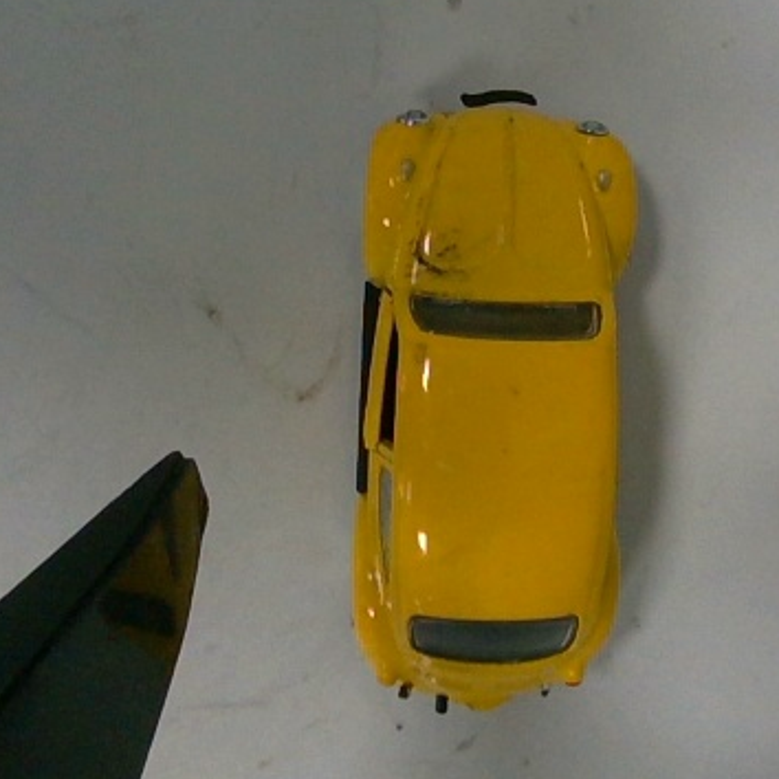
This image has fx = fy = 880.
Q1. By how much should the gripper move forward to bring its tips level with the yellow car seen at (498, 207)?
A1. Looks like 49 mm.

